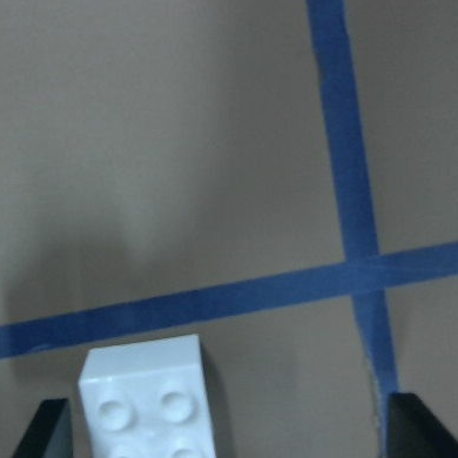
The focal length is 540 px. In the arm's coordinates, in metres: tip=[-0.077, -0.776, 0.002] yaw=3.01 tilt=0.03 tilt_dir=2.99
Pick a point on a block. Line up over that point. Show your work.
Block: at (145, 398)
Where the gripper would land: (223, 401)
Error right in the image ≈ -0.023 m
Error up in the image ≈ 0.011 m
Image right, in the arm's axes = (cos(yaw), sin(yaw)) = (cos(3.01), sin(3.01)) = (-0.991, 0.131)
Image up, in the arm's axes = (-sin(yaw), cos(yaw)) = (-0.131, -0.991)
Move = error right * image right + error up * image up = -0.023 * (-0.991, 0.131) + 0.011 * (-0.131, -0.991) = (0.021, -0.014) m
Target = tip + move = (-0.077, -0.776) + (0.021, -0.014) = (-0.056, -0.790) m
Length of the move = sqrt(0.021^2 + (-0.014)^2) = 0.025 m
Lined up before moving (within 0.02 m)? 0.025 >= 0.02, so no
